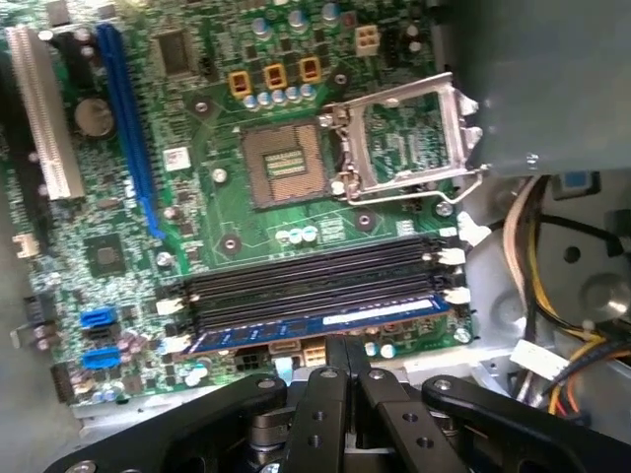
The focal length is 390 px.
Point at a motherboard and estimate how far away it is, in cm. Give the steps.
Pixel: (229, 171)
Edges: (9, 202), (455, 202)
Apparent span = 455 - 9 = 446 px
Actual span ≈ 24.2 cm
Depth = focal length * actual span / apparent span = 390 * 24.2 / 446 = 21.2 cm
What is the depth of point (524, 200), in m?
0.198
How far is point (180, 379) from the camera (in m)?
0.228
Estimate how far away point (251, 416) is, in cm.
10.3
